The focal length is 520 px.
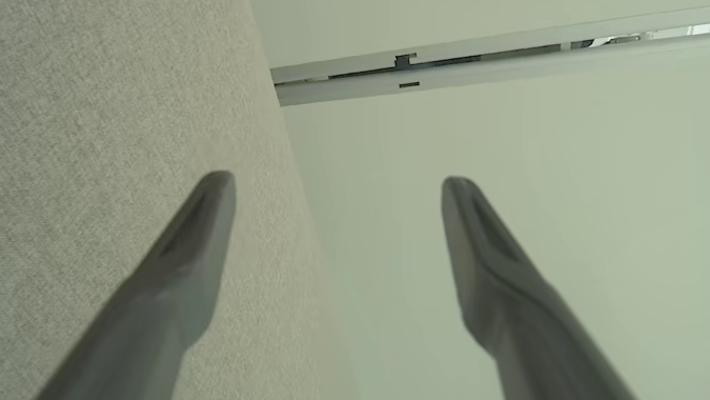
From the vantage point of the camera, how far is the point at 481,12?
809 mm

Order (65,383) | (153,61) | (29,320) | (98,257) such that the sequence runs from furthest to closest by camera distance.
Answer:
(153,61), (98,257), (29,320), (65,383)

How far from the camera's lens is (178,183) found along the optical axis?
0.276m

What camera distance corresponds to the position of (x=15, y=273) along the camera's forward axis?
171 mm

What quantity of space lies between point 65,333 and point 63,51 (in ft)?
0.364

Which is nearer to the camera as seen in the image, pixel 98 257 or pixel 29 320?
pixel 29 320

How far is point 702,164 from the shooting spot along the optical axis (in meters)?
0.951

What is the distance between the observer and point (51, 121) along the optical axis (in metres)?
0.186

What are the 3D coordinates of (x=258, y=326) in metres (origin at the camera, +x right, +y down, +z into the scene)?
(-0.069, 0.091, 0.373)

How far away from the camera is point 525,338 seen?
7.4cm

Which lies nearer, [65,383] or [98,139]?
[65,383]

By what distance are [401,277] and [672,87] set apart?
0.628 metres

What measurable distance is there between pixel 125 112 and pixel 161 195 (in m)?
0.048

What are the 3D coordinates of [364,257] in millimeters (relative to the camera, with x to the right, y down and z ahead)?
(21, 124, 1132)

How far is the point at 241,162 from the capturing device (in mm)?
365

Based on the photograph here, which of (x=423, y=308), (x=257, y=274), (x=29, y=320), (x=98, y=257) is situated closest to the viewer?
(x=29, y=320)

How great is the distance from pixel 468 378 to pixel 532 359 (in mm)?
1351

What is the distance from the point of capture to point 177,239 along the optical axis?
8.6 cm

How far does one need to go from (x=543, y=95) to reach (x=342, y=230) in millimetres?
472

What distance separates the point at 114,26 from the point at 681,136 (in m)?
0.978

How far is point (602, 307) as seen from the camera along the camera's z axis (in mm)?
1162

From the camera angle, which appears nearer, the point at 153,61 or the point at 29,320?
the point at 29,320

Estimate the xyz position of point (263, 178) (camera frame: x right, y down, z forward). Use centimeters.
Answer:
(-7.4, -1.8, 41.3)
